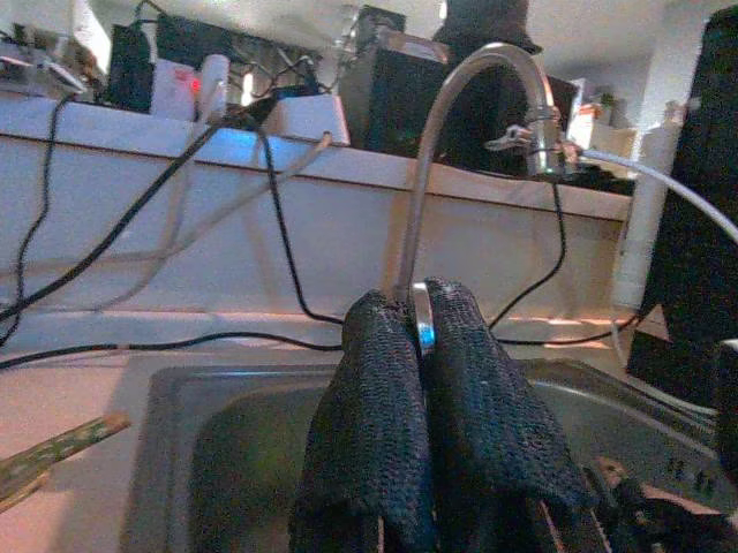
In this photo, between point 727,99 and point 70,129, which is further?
point 727,99

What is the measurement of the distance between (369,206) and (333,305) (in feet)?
0.408

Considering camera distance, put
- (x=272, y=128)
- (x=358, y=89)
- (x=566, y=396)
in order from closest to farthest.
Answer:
(x=272, y=128), (x=566, y=396), (x=358, y=89)

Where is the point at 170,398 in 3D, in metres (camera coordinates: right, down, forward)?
(-0.173, 0.103, 0.394)

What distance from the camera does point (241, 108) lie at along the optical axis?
1.558 ft

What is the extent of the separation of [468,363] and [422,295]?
22 mm

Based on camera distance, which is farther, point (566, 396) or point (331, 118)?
point (566, 396)

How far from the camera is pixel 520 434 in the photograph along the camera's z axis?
0.196 ft

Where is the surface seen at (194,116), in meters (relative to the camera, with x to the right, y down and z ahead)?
(-0.189, -0.170, 0.486)

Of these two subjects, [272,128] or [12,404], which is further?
[272,128]

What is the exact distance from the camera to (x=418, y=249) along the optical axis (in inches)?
22.85

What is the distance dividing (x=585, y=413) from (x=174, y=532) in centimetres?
46.1

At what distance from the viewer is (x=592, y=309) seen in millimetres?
719

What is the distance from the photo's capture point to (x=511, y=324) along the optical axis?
66.2 cm

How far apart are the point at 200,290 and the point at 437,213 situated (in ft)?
0.959

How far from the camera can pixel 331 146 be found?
497 mm

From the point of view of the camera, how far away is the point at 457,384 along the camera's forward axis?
2.66 inches

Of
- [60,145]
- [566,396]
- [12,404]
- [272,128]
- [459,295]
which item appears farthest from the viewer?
[566,396]

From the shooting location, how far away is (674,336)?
0.547 m

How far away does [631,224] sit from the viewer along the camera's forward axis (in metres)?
0.608

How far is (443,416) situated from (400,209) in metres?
0.498

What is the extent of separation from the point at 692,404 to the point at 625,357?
108 mm

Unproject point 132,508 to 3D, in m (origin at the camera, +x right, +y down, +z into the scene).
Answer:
(-0.140, 0.134, 0.267)
